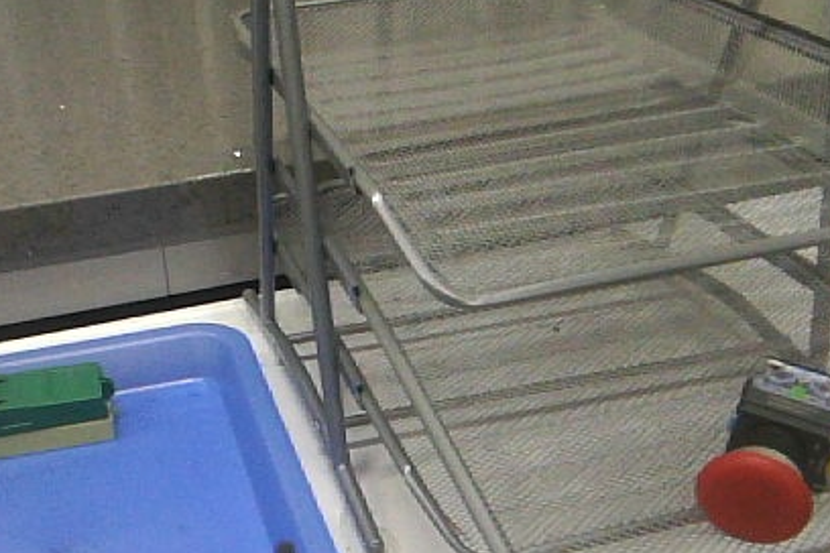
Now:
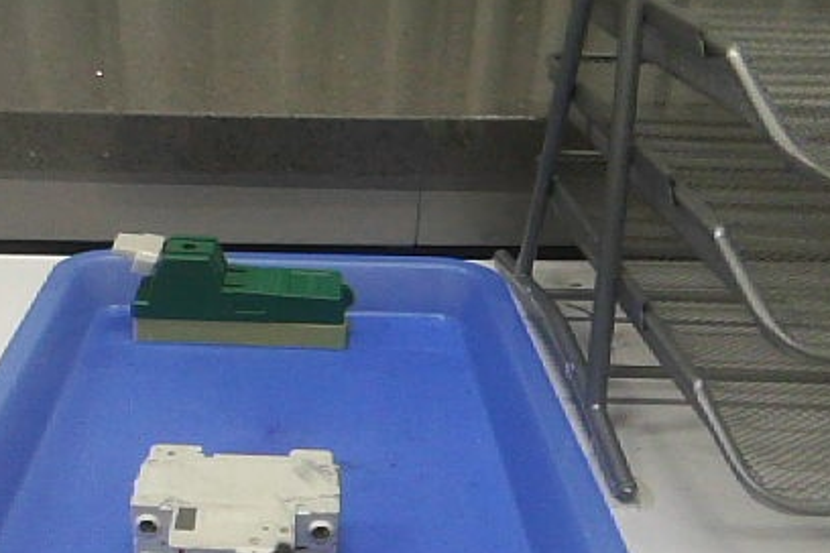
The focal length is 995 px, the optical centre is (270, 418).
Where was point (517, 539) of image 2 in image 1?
out of view
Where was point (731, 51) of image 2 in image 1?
[374, 195]
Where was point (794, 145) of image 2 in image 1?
[438, 277]
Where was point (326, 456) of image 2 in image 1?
out of view
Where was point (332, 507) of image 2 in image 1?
out of view
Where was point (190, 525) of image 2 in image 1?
out of view
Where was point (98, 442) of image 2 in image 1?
out of view
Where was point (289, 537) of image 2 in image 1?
out of view
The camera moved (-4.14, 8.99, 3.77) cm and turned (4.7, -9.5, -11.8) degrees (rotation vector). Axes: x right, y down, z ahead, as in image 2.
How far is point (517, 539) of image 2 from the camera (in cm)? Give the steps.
Match in image 1: out of view, so can't triangulate
Depth ≈ 40.5 cm
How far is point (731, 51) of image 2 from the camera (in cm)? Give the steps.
Match in image 1: (374, 195)
Lens distortion: small
With the camera's turn undone = (374, 195) rotated by (-4.7, 9.5, 11.8) degrees = (578, 316)
Shift in y = 316 - 51 = 265 px
Pixels from centre = 316 - 418 = -102 px
Depth = (focal length * move down - pixels from centre * move ahead) / shift = (995 * 8.99 - (-102) * 3.77) / 265 = (8945.05 - (-384.54)) / 265 = 9329.59 / 265 = 35.2 cm
